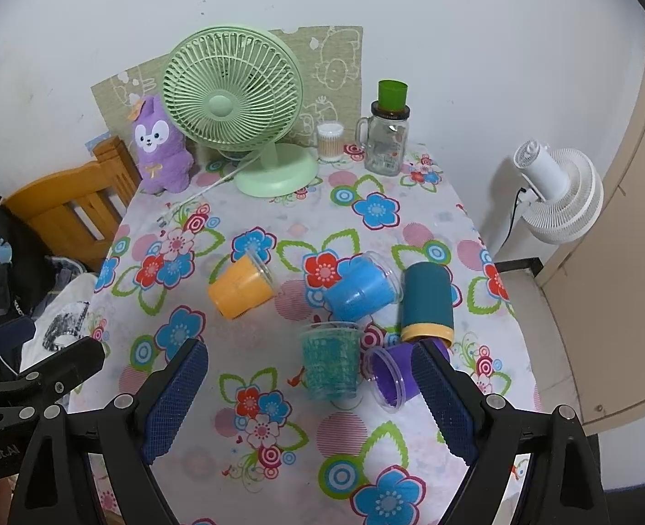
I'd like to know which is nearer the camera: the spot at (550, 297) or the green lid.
Between the green lid and the spot at (550, 297), the nearer to the camera turns out to be the green lid.
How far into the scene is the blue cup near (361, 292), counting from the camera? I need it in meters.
Relative to the camera, the blue cup near (361, 292) sits at a depth of 0.327 m.
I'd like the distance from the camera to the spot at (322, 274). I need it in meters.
The camera is separated from the spot at (322, 274) by 0.411 m.
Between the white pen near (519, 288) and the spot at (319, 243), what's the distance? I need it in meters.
I'd need a view that shows the white pen, and this one doesn't.
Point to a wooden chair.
(73, 209)
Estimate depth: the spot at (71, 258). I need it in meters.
The spot at (71, 258) appears at a camera distance of 0.734 m.
